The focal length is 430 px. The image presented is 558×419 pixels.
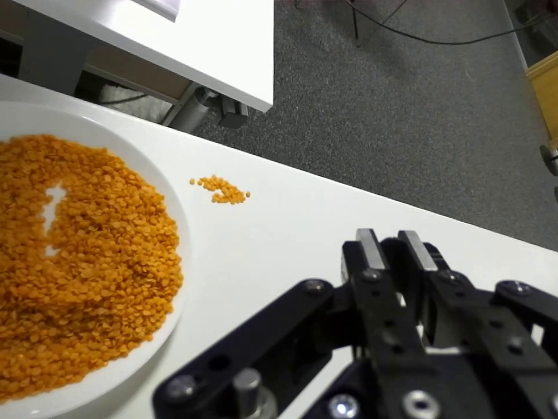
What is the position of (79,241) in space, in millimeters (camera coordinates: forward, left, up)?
(261, 118, -19)

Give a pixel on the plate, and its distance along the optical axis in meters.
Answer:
(0, 119), 0.270 meters

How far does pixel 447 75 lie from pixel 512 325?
2.68 m

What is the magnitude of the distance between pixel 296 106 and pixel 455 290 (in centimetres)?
150.5

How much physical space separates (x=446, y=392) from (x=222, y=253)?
0.910 feet

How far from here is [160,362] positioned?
28.1 cm

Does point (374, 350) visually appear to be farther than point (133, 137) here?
No

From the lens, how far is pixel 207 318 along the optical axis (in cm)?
31.3

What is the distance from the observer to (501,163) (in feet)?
8.07

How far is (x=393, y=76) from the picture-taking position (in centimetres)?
206.9

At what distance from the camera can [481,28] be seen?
316.1cm

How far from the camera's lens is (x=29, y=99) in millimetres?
303

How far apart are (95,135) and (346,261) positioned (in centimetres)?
22.2

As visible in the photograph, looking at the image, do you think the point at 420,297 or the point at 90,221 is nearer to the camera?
the point at 420,297

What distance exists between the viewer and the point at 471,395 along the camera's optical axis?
0.267 feet

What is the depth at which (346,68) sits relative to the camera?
184.7 cm

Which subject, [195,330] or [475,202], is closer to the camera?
[195,330]

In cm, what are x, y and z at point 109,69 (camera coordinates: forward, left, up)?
(66.5, 25.6, 21.3)
